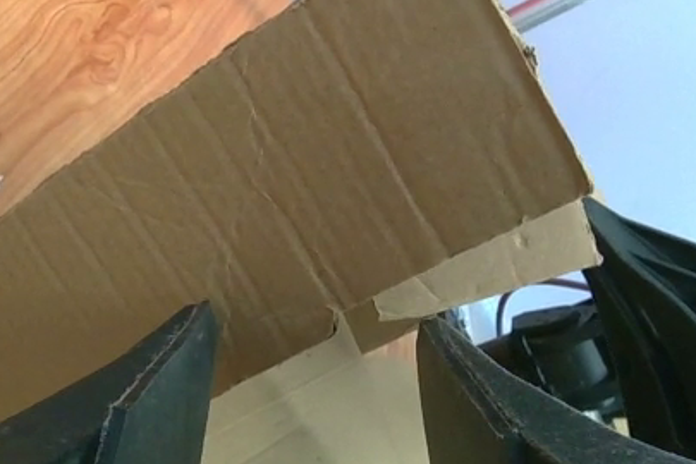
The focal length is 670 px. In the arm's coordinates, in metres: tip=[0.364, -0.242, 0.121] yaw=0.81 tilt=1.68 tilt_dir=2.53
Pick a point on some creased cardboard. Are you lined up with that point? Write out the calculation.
Creased cardboard: pixel (372, 136)
Spot straight below the gripper: (313, 319)
Error right in the picture ≈ -0.026 m (measured parallel to the ground, though from here the point appears right of the landing spot)
Error up in the picture ≈ 0.013 m
Picture right, in the arm's axes = (cos(yaw), sin(yaw)) = (cos(0.81), sin(0.81)) = (0.689, 0.724)
Picture up, in the arm's axes = (-sin(yaw), cos(yaw)) = (-0.724, 0.689)
Move = error right × picture right + error up × picture up = -0.026 × (0.689, 0.724) + 0.013 × (-0.724, 0.689) = (-0.027, -0.010) m
New position = tip + move = (0.364, -0.242) + (-0.027, -0.010) = (0.337, -0.252) m
Distance to move = √((-0.027)² + (-0.010)²) = 0.029 m
Lined up (within 0.02 m)? 0.029 ≥ 0.02, so no
